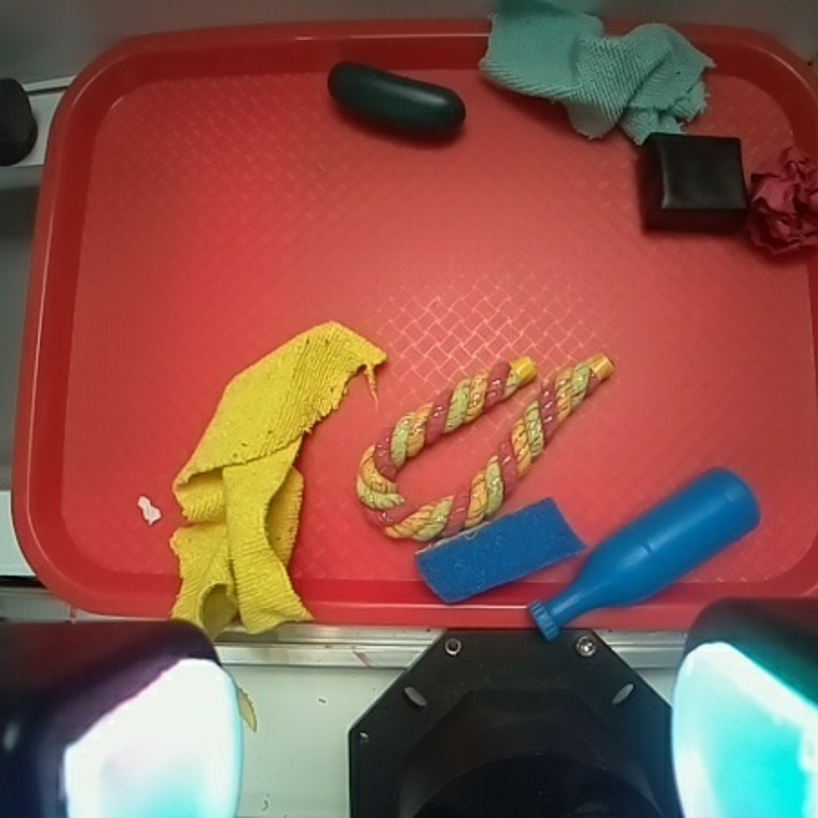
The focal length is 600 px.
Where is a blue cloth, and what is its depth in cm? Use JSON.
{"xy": [648, 89], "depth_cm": 29.8}
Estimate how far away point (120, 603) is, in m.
0.290
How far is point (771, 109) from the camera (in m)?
0.312
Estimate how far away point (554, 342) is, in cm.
30.9
